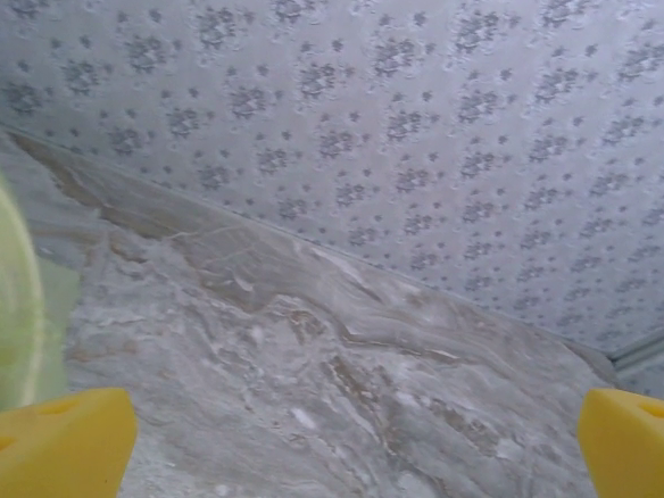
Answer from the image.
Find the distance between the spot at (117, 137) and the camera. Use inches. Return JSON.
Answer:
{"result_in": 22.3}
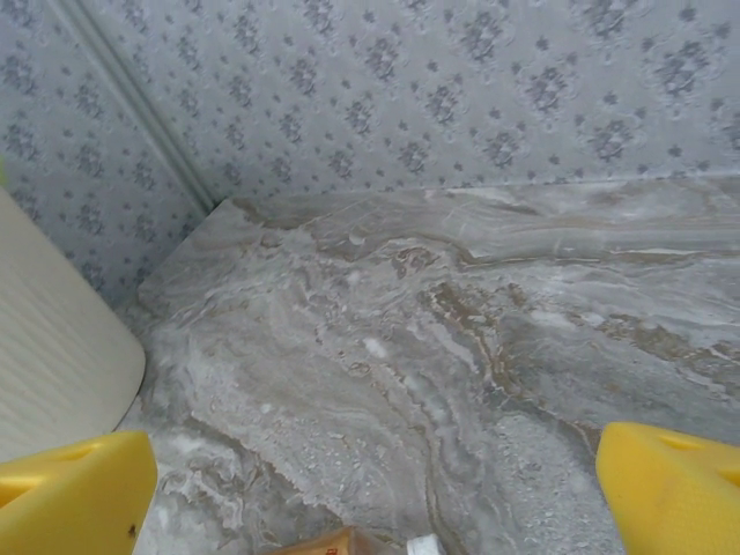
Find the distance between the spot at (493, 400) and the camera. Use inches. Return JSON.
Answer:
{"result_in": 13.4}
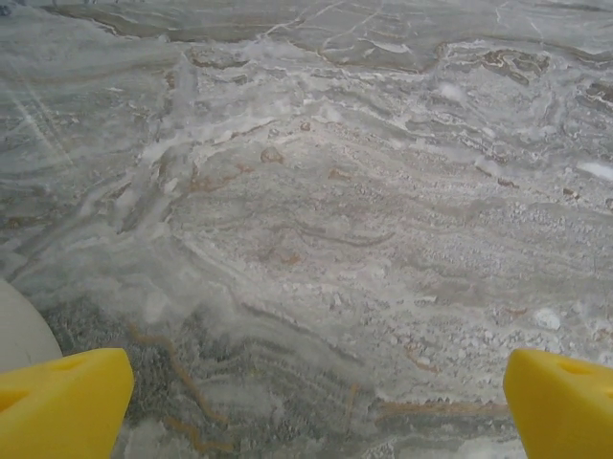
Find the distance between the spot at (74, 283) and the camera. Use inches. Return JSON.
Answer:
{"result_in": 7.0}
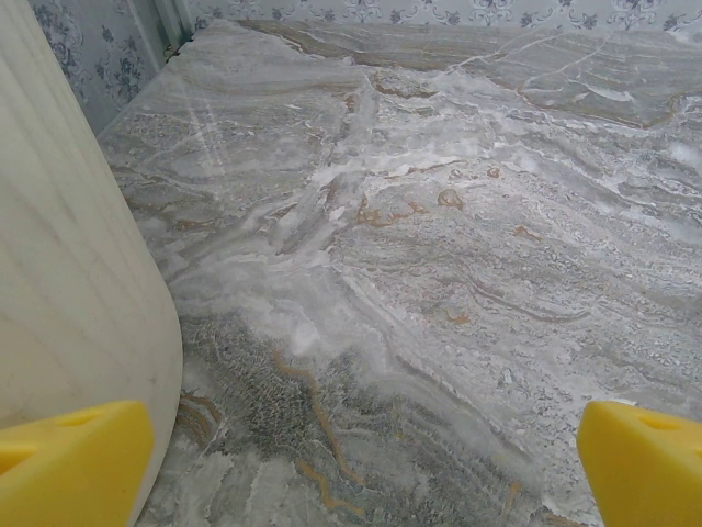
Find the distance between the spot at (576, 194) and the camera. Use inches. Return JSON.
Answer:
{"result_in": 9.0}
